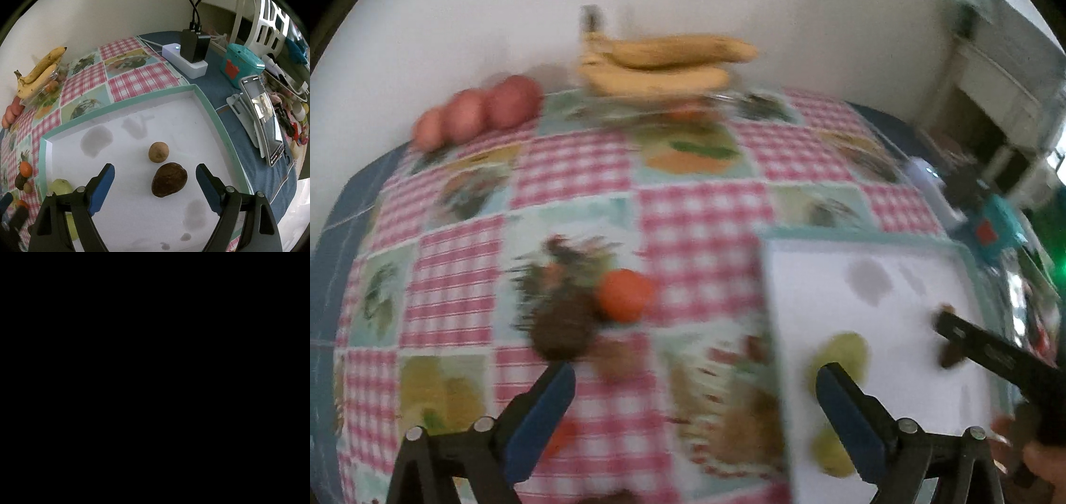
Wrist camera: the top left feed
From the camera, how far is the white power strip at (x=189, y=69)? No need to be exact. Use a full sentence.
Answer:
The white power strip at (x=189, y=69) has a depth from the camera of 203 mm.
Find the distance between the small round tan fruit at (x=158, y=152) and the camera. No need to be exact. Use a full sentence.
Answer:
From the lens, the small round tan fruit at (x=158, y=152) is about 136 mm away.
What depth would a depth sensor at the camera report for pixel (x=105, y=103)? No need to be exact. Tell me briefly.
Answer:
Pixel (x=105, y=103) appears at a camera distance of 194 mm.
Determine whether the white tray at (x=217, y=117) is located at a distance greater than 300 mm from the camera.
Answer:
no
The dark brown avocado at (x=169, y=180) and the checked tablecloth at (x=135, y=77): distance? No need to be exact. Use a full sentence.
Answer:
The checked tablecloth at (x=135, y=77) lies at a distance from the dark brown avocado at (x=169, y=180) of about 188 mm.
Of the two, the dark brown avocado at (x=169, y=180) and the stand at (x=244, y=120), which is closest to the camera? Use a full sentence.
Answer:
Out of the dark brown avocado at (x=169, y=180) and the stand at (x=244, y=120), closest to the camera is the dark brown avocado.
